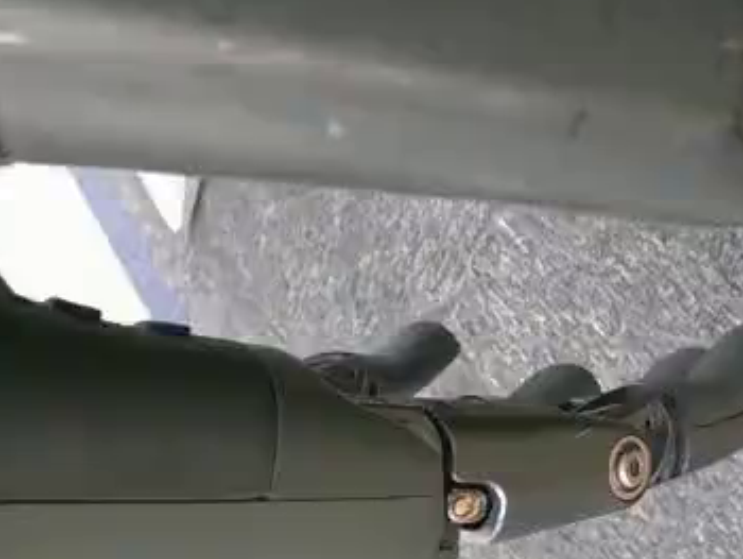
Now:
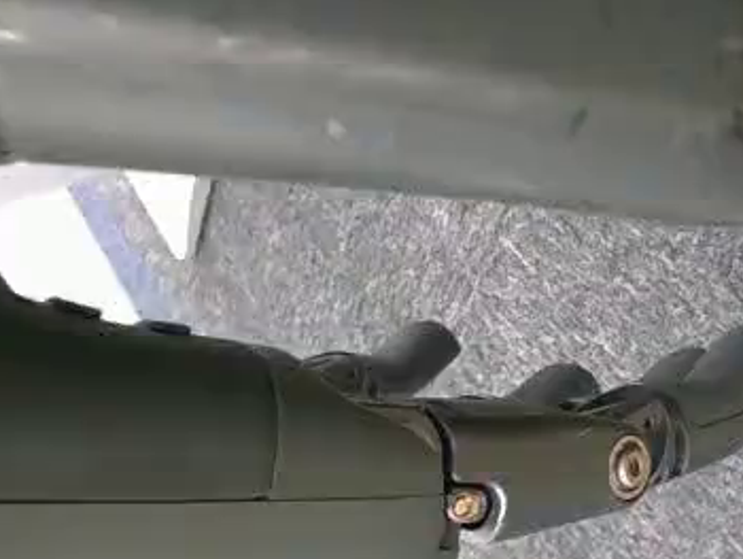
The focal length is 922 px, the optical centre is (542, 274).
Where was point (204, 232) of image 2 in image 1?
[200, 204]
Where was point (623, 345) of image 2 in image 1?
[613, 325]
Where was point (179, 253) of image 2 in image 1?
[174, 225]
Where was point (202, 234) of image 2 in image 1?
[198, 206]
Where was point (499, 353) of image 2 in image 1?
[490, 331]
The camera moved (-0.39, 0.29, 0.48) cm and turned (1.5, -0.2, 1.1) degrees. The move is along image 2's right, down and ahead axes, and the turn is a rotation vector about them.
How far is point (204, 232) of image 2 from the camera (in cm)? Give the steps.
Same point in image 1: (200, 204)
Lens distortion: small
With the camera's turn undone = (200, 204) rotated by (-1.5, 0.2, -1.1) degrees = (203, 235)
Shift in y = 235 - 232 = 3 px, too small to triangulate
Estimated depth: about 124.7 cm
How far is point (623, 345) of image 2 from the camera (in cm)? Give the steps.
Same point in image 1: (613, 325)
Lens distortion: small
With the camera's turn undone = (613, 325) rotated by (-1.5, 0.2, -1.1) degrees = (618, 348)
Shift in x = 618 - 623 = -5 px, too small to triangulate
Estimated depth: about 77.2 cm
